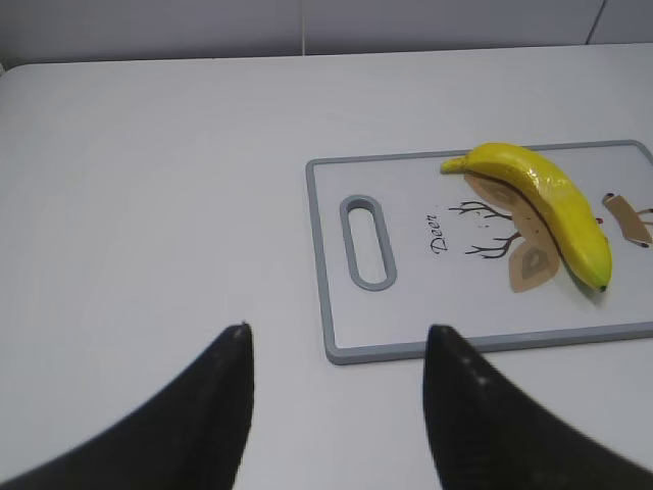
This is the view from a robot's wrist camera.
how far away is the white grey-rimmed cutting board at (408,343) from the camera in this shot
38.1 cm
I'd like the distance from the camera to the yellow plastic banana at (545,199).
44.9 cm
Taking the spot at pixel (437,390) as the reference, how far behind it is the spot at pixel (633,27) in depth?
57.1 cm
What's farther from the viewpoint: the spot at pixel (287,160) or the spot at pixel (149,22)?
the spot at pixel (149,22)
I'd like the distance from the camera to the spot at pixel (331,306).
40.6 cm
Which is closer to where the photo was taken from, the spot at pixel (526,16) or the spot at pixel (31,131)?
the spot at pixel (31,131)
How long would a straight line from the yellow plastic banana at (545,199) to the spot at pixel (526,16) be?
34.8 cm
